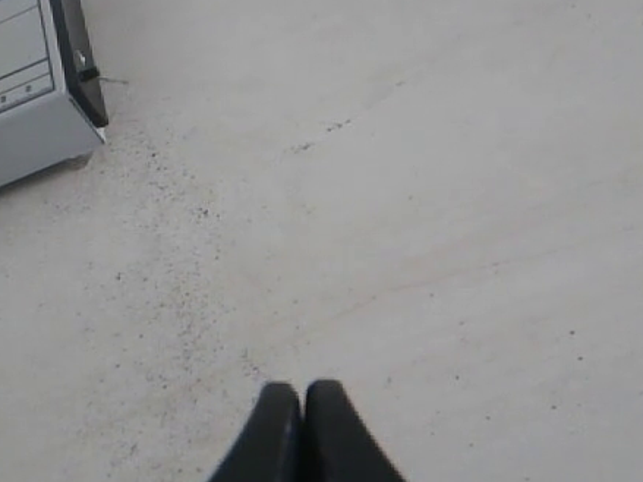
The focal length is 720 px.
depth reading for the spot at pixel (286, 173) = 262 millimetres
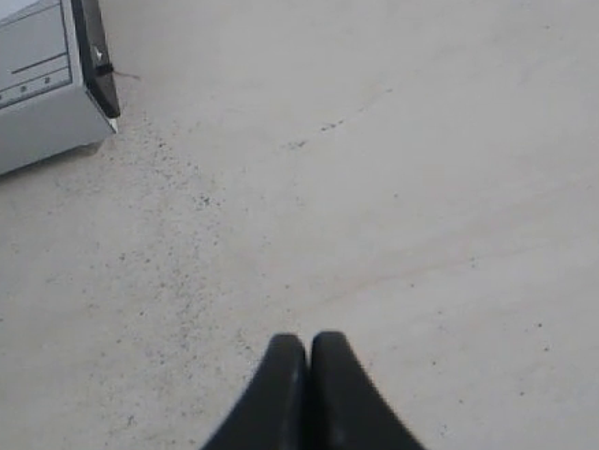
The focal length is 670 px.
depth reading for the spot at pixel (298, 108) = 279 millimetres
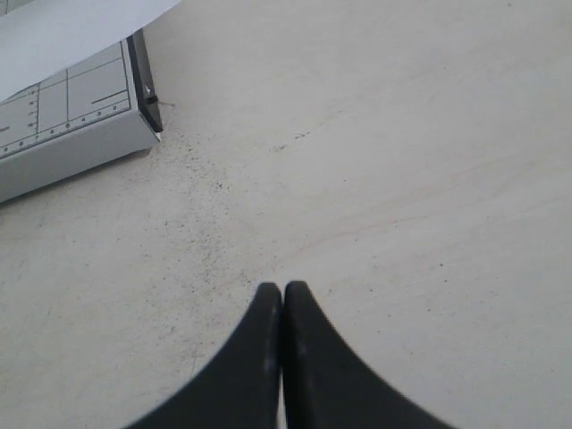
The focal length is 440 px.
depth reading for the spot at pixel (165, 333) = 223 millimetres
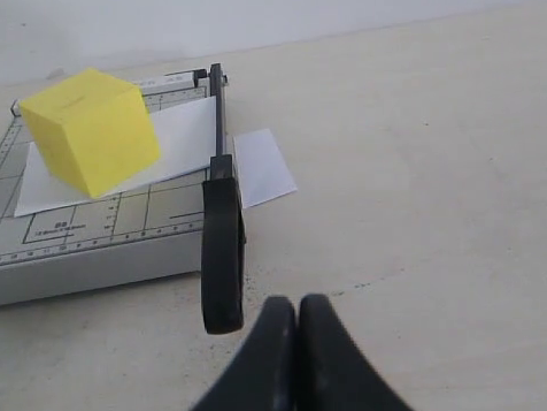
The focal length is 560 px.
depth reading for the spot at pixel (303, 185) = 435 millimetres
